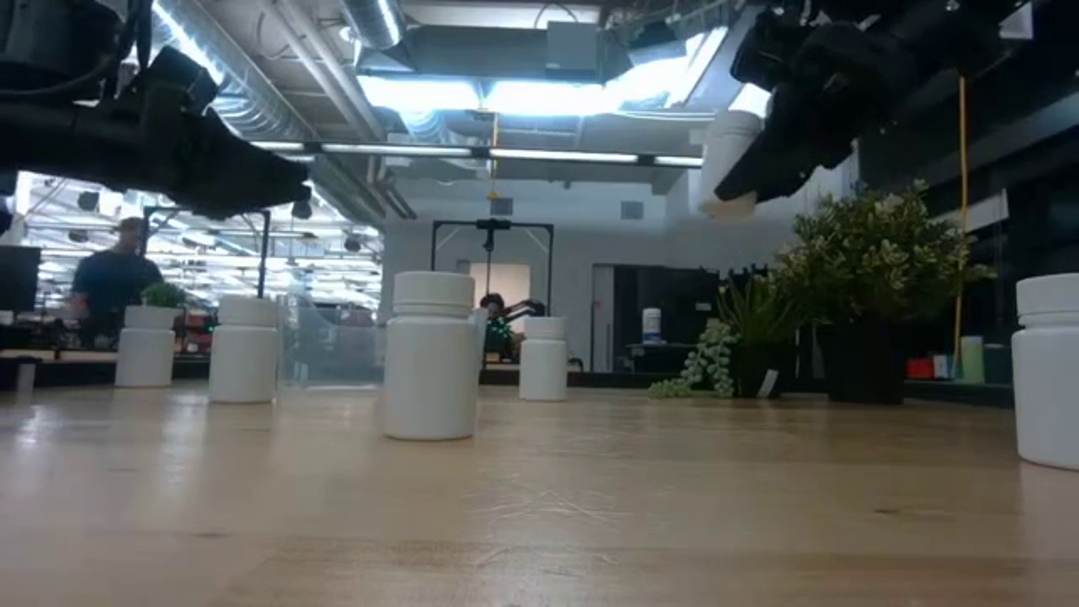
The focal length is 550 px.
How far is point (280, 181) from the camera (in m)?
0.434
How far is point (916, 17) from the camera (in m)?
0.371
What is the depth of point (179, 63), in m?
0.424
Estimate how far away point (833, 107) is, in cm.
34.7
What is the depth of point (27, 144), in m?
0.389
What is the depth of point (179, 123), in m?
0.360
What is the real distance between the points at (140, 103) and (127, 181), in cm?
9.2
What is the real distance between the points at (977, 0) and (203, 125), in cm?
55.3
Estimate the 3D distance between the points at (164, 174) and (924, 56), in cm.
52.1
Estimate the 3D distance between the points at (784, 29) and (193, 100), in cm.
40.8
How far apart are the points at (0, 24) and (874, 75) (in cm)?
59.1
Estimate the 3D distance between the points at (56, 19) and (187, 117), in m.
0.122
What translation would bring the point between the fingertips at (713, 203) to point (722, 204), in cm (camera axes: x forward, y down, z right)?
1.5, -0.2, 1.1
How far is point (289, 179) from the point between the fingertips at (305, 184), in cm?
3.4
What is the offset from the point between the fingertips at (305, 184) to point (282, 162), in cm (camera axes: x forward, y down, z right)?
-3.6, -1.0, -0.3
